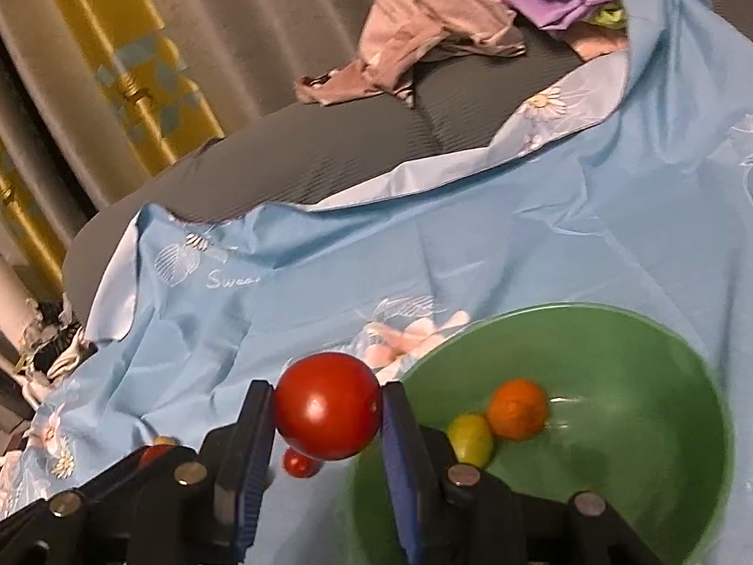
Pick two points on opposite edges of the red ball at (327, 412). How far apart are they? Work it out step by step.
Real size ≈ 3.0 cm
Opposite edges: (327, 352), (327, 460)
Apparent size = 460 - 352 = 108 px
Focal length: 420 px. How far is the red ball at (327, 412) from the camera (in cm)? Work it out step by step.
Depth = focal length * real size / apparent size = 420 * 3.0 / 108 = 11.7 cm
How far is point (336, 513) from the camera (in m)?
0.274
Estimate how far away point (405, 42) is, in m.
0.542
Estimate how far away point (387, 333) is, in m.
0.376
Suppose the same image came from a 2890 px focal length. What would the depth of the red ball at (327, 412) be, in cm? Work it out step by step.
Depth = focal length * real size / apparent size = 2890 * 3.0 / 108 = 80.3 cm
